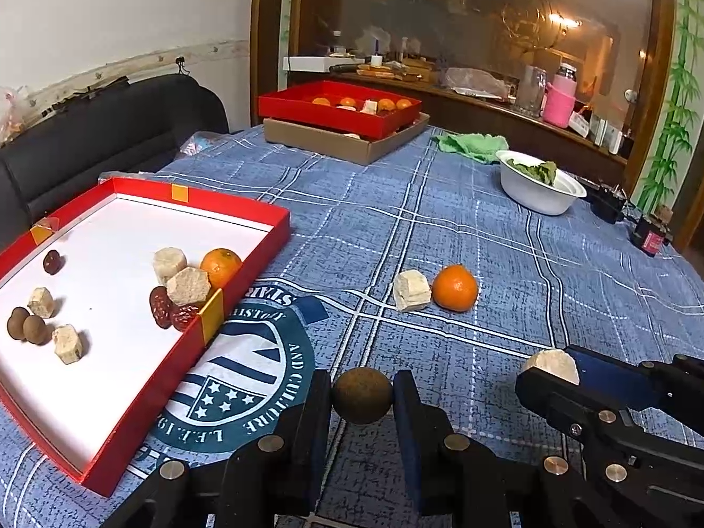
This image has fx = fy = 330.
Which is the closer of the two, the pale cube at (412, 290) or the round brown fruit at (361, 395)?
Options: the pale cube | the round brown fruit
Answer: the round brown fruit
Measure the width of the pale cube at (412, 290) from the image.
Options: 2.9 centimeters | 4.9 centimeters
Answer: 2.9 centimeters
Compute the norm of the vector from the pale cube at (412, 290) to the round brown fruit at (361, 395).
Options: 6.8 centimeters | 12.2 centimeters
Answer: 12.2 centimeters
